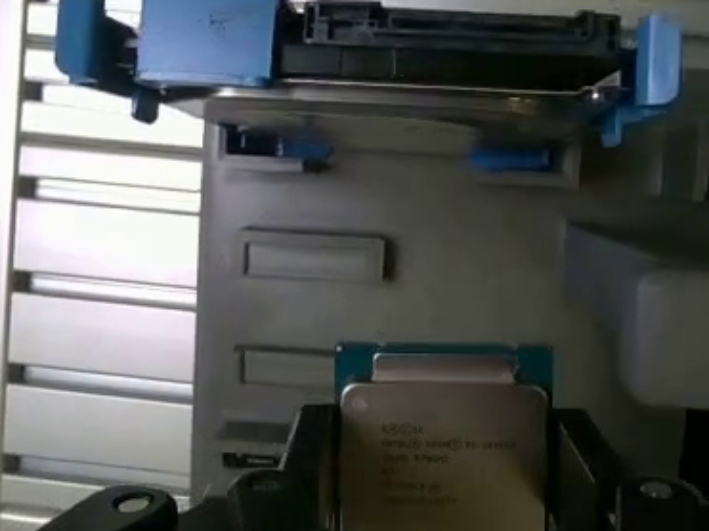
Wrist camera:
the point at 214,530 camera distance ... 102 mm
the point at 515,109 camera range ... 151 mm
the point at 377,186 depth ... 292 mm
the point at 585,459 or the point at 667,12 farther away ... The point at 667,12
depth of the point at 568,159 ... 249 mm
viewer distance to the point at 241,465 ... 285 mm
